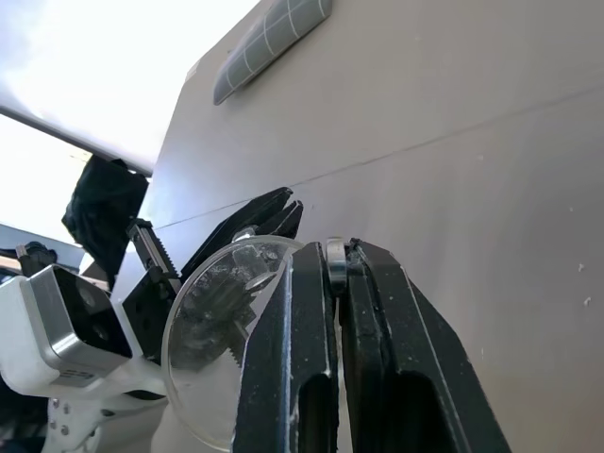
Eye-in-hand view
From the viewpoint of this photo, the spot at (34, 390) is 5 inches away.
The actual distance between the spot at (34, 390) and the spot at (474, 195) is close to 9 inches.
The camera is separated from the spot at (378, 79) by 12 inches.
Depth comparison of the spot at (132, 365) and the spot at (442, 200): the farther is the spot at (442, 200).
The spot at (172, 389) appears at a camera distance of 6 inches.
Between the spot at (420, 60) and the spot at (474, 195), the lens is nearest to the spot at (474, 195).
